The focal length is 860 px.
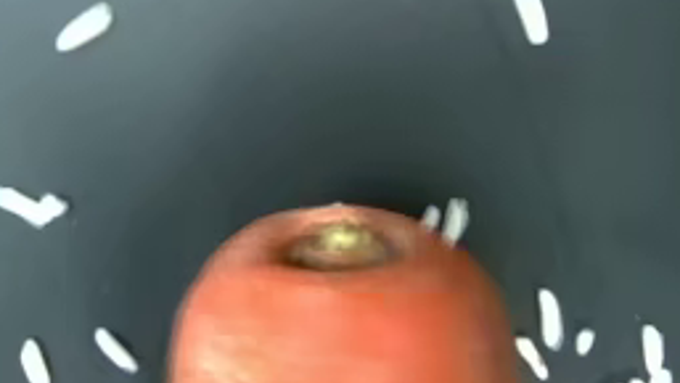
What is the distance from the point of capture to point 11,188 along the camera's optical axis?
10.5 centimetres

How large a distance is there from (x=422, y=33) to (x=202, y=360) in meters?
0.047

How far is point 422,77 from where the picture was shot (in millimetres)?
106

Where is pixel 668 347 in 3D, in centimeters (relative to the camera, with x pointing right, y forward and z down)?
(4.4, 11.7, 2.1)

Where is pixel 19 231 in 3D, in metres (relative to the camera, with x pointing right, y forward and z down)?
(-0.040, 0.106, 0.005)

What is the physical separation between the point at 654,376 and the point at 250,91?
6.7cm

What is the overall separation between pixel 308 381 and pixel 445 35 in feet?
0.154

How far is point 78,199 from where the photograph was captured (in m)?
0.106

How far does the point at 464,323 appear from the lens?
8.6cm

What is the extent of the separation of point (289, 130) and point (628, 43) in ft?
0.142

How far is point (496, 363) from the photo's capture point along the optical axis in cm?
8.9

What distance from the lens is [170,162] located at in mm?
106

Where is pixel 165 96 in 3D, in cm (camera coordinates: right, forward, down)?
(-2.1, 10.4, -1.2)

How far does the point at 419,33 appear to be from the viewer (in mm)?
105

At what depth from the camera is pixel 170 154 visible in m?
0.105

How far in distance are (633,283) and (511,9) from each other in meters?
0.040

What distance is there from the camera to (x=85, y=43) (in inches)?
3.99
